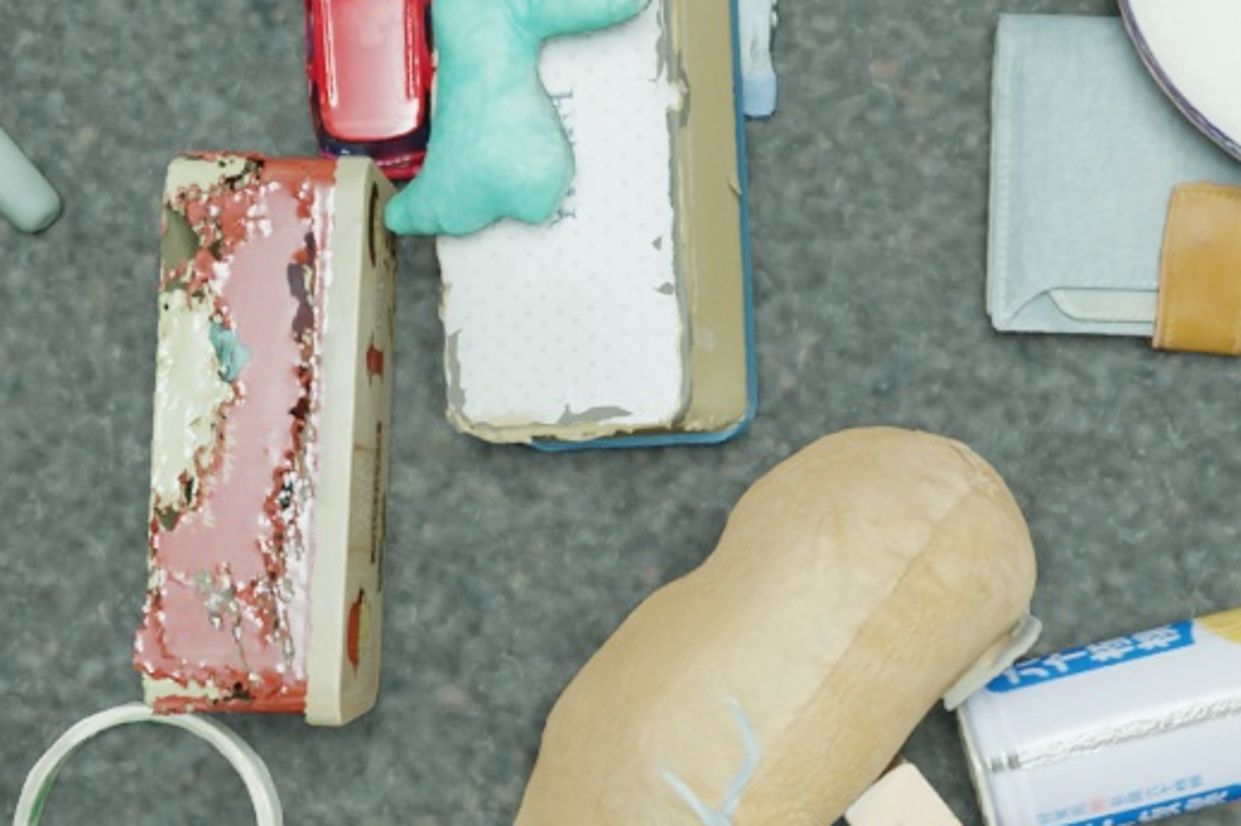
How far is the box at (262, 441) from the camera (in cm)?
67.2
